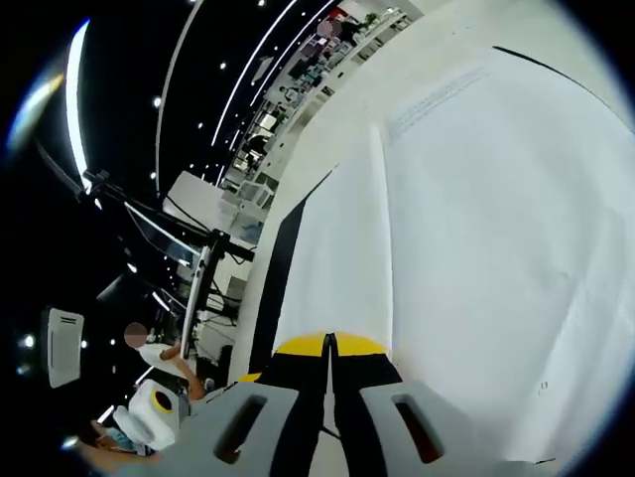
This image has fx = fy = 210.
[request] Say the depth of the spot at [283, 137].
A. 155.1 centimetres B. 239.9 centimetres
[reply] B
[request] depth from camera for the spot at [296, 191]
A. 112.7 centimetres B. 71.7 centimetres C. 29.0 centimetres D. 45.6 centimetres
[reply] D
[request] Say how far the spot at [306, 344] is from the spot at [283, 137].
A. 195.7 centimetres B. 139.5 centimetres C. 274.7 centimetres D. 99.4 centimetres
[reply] C
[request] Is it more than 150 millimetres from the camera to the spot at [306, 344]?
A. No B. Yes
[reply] A
